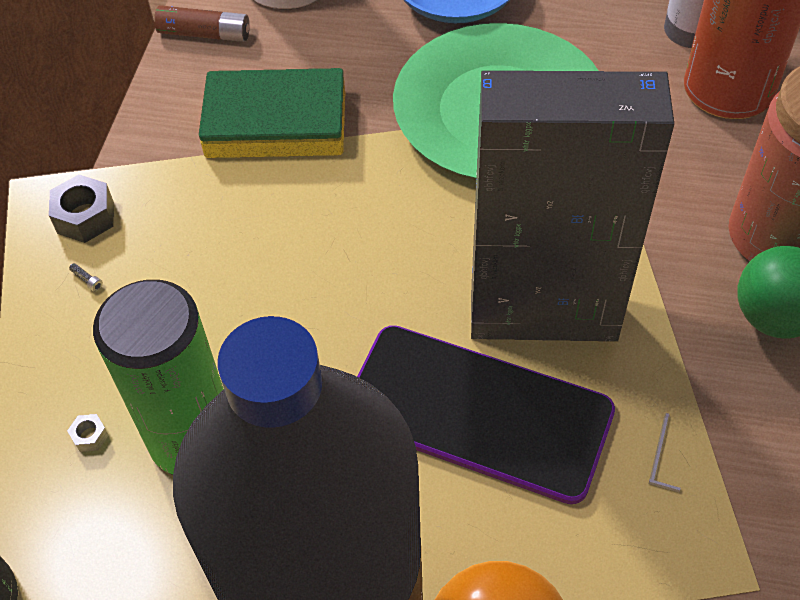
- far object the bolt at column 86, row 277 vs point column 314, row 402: the bolt at column 86, row 277
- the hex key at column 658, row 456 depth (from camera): 64 centimeters
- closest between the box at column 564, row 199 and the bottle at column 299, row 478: the bottle
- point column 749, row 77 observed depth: 76 centimeters
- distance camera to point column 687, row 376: 68 centimeters
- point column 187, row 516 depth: 38 centimeters
